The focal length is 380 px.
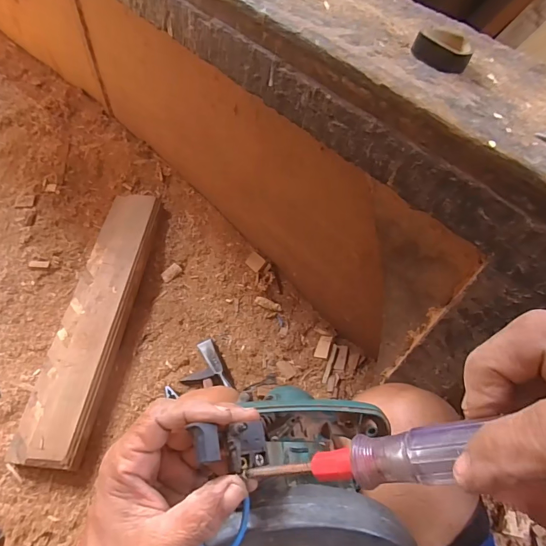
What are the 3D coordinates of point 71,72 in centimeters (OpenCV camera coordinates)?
(-62.6, -62.2, 118.5)

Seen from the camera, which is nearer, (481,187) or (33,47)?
(481,187)

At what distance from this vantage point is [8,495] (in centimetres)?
63.6

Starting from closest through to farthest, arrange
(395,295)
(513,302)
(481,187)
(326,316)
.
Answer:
(481,187) → (513,302) → (395,295) → (326,316)

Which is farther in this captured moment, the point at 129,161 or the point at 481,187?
the point at 129,161

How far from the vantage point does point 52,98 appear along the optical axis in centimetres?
121.7

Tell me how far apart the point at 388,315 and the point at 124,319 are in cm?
55.4

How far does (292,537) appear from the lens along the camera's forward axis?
9.95 inches

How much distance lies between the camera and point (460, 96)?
1.009ft

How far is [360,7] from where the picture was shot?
38.7cm

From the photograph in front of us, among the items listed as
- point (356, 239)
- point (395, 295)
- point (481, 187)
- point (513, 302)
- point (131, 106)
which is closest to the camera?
point (481, 187)

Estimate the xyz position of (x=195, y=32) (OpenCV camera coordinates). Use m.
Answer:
(-0.088, -0.273, 0.432)

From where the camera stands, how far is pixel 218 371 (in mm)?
774

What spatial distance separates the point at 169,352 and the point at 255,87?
582 millimetres

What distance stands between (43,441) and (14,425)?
0.10 metres

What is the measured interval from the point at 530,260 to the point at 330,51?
241 millimetres

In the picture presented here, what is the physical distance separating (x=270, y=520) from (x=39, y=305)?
2.579ft

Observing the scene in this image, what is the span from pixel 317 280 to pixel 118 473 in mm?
578

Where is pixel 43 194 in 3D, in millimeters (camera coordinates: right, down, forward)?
(-611, -210, 1016)

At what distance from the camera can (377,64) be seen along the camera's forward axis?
32.0 cm

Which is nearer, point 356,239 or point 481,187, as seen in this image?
point 481,187

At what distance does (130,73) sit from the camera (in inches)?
35.86

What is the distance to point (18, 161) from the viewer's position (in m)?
1.10
